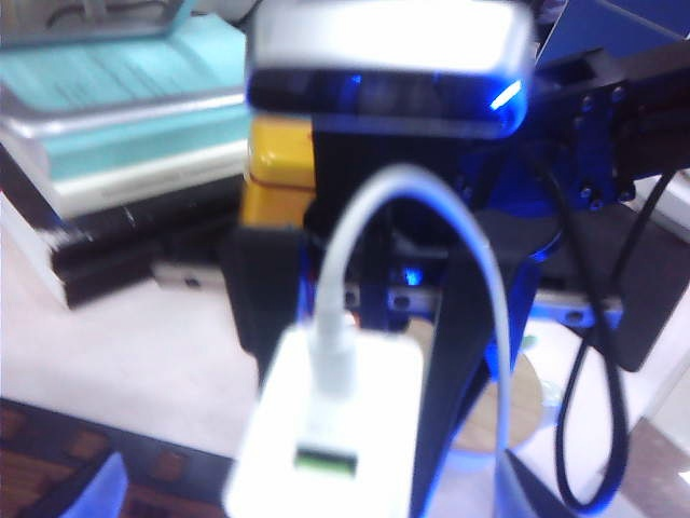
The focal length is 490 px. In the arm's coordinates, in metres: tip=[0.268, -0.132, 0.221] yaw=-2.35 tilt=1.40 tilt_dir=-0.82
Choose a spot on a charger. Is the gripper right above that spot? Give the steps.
Charger: pixel (334, 433)
Going straight down, the gripper lands at: (306, 456)
Gap right in the image ≈ 0.005 m
Gap up in the image ≈ 0.002 m
Image right, in the arm's axes = (cos(yaw), sin(yaw)) = (cos(-2.35), sin(-2.35)) = (-0.703, -0.711)
Image up, in the arm's axes = (-sin(yaw), cos(yaw)) = (0.711, -0.703)
Move = gap right × image right + gap up × image up = 0.005 × (-0.703, -0.711) + 0.002 × (0.711, -0.703) = (-0.002, -0.005) m
Goal = tip + move = (0.268, -0.132) + (-0.002, -0.005) = (0.266, -0.137) m
Distance to move = √((-0.002)² + (-0.005)²) = 0.005 m
Lined up (within 0.02 m)? 0.005 < 0.02, so yes
